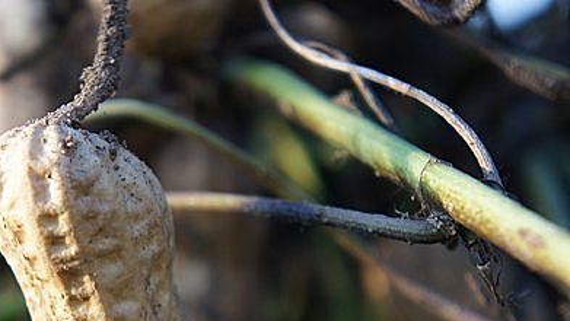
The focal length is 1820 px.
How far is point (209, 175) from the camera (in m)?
0.274
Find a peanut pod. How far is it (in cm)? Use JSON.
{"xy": [102, 308], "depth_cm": 18.5}
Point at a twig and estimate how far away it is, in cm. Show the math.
Position in the image: (315, 216)
Opposite edges: (166, 193), (452, 234)
Size in pixels = sqrt((452 - 166)**2 + (234 - 193)**2) = 289 px
Actual size ~ 3.0 cm
Depth = focal length * actual size / size in pixels = 1820 * 3.0 / 289 = 18.9 cm
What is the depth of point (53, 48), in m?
0.274
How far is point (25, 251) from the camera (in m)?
0.181
